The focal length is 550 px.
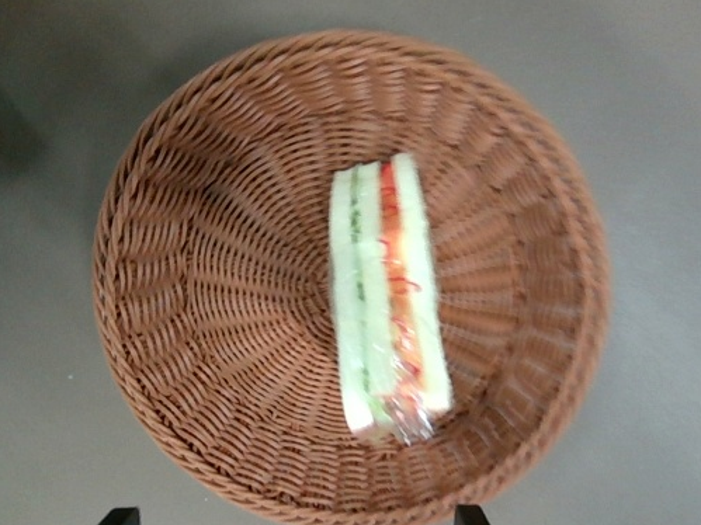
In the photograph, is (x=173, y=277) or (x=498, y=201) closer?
(x=498, y=201)

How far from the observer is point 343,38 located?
277mm

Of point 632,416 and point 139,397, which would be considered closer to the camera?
point 139,397

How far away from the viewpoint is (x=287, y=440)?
0.368m

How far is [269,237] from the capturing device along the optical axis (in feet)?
1.122

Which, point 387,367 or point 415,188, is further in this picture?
point 415,188

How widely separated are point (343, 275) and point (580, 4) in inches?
8.28

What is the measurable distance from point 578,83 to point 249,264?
0.227 meters

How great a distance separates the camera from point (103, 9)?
34.4cm

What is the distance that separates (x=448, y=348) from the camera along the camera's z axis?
340 millimetres

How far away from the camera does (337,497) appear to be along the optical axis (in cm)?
34.1

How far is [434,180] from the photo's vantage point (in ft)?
1.066

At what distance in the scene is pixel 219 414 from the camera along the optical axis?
0.359 meters

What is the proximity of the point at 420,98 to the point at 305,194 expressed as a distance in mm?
87

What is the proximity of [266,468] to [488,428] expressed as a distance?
5.73 inches

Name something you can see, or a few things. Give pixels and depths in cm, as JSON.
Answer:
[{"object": "basket", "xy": [215, 305], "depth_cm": 35.7}, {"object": "sandwich", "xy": [389, 296], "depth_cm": 25.9}]

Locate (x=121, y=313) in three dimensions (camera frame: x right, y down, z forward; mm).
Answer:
(-136, 31, 327)

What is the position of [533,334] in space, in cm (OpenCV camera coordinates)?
(11.1, 4.4, 32.6)
